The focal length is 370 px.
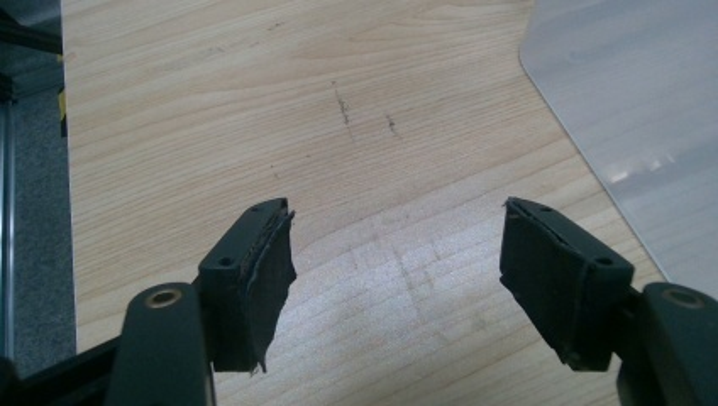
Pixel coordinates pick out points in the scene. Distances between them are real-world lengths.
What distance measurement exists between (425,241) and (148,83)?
184 mm

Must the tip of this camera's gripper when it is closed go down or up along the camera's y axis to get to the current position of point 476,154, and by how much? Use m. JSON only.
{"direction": "up", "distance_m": 0.031}

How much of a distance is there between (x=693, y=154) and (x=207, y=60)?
256mm

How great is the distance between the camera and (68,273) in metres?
0.833

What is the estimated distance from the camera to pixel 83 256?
178 mm

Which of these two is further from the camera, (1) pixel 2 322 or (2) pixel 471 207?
(1) pixel 2 322

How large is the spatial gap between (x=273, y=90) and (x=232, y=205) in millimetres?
69

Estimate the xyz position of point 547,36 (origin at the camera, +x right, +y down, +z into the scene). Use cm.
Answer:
(10.3, -9.1, 19.9)

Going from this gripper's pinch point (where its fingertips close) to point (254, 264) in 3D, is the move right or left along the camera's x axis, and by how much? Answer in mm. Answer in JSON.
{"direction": "left", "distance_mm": 31}

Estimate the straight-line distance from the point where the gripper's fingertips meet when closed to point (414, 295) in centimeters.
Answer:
5.5

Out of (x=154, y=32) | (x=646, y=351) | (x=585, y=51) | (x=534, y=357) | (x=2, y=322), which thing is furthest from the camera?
(x=2, y=322)

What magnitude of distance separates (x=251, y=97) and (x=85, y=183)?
0.323ft

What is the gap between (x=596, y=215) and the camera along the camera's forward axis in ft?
0.528

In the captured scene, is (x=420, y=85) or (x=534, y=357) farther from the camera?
(x=420, y=85)

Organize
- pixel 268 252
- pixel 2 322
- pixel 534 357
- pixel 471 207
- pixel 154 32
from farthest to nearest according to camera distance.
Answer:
1. pixel 2 322
2. pixel 154 32
3. pixel 471 207
4. pixel 534 357
5. pixel 268 252

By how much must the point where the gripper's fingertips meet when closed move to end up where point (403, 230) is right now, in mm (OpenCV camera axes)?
(10, 5, 54)

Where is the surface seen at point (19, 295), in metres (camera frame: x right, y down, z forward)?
(-0.774, 0.211, 0.830)

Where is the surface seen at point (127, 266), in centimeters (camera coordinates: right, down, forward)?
(-11.1, 3.0, 17.4)

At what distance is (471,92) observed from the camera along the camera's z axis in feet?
0.627

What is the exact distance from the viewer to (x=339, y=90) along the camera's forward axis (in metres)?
0.199

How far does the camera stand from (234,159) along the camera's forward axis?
0.623ft

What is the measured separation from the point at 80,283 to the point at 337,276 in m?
0.123

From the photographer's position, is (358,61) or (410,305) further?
(358,61)

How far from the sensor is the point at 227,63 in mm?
214

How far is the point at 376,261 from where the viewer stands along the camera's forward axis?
16.3 cm

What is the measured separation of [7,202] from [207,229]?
109.0cm

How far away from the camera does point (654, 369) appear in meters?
0.057
